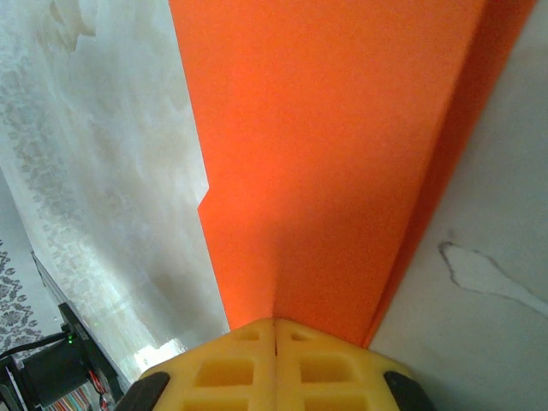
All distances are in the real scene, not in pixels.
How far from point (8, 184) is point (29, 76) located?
42.5cm

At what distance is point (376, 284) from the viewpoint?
0.06 m

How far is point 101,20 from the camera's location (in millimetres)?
111

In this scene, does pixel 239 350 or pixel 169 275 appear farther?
pixel 169 275

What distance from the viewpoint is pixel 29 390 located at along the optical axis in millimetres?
374

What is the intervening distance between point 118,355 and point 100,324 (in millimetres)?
39

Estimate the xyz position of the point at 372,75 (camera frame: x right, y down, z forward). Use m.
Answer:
(0.015, -0.020, 0.051)

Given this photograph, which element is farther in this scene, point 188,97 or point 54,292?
point 54,292

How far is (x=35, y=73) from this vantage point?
7.61 inches

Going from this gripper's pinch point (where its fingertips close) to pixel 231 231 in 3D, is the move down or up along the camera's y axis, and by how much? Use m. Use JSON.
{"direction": "up", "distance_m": 0.029}

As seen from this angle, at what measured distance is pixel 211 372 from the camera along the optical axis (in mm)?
71

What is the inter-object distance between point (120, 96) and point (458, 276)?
0.12 metres

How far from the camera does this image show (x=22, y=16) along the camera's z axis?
174 millimetres

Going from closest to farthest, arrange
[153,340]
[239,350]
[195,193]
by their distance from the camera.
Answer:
[239,350] → [195,193] → [153,340]

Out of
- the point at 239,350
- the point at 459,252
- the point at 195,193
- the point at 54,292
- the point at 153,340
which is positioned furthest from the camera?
the point at 54,292

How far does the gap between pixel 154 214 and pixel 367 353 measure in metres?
0.10

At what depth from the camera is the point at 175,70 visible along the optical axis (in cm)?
8.9

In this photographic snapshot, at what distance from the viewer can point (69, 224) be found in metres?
0.27

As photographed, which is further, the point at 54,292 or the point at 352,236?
the point at 54,292

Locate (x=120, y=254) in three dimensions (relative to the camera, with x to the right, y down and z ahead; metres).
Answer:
(-0.086, 0.026, 0.188)

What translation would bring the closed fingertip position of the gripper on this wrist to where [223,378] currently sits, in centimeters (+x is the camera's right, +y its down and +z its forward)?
(-1.2, 0.2, -2.1)

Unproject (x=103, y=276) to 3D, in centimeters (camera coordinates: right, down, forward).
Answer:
(-12.3, 4.8, 24.1)

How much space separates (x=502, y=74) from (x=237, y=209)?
63mm

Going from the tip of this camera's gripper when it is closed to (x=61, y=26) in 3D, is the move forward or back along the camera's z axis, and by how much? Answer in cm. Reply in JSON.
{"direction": "forward", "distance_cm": 4.6}

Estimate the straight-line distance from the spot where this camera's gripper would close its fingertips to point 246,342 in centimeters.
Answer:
1.9

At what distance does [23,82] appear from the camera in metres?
0.22

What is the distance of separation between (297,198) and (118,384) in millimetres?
394
